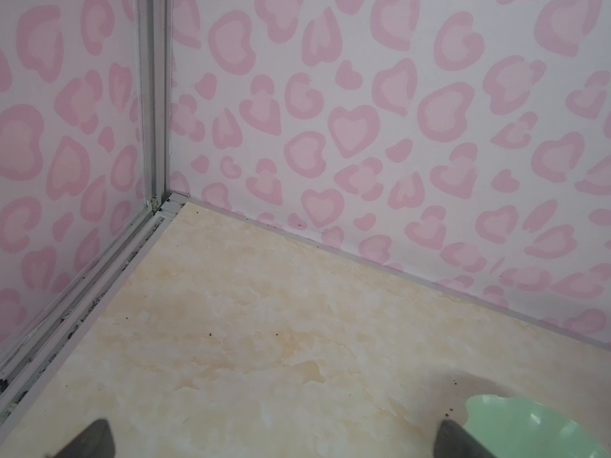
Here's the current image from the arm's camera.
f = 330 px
Q1. Is the spot at 262,134 in excess of 300 mm from the lens? (Y/N)
A1. Y

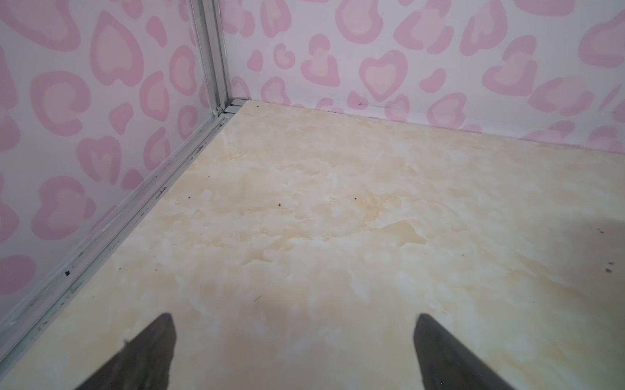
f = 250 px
Q2. Is the spot at 213,157 in excess of 200 mm from the lens? (Y/N)
A2. Y

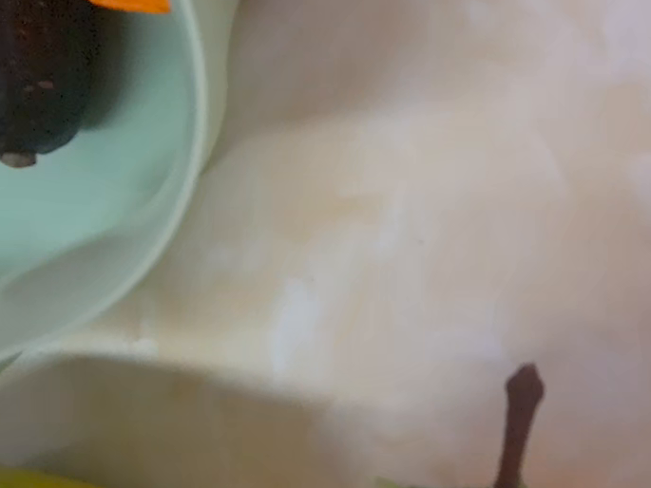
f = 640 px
Q3. Is the spot at 228,314 in excess of 300 mm from the lens? (Y/N)
A3. N

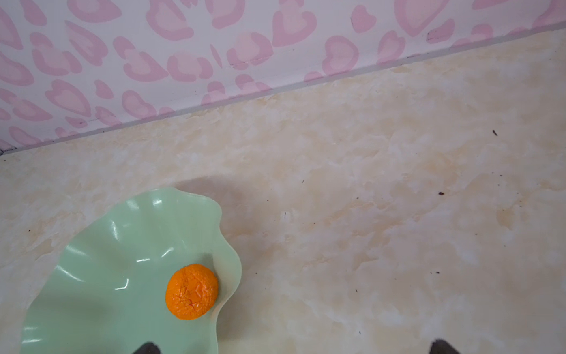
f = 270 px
Q4. Is the spot at 61,311 in excess of 500 mm from the lens? (Y/N)
A4. N

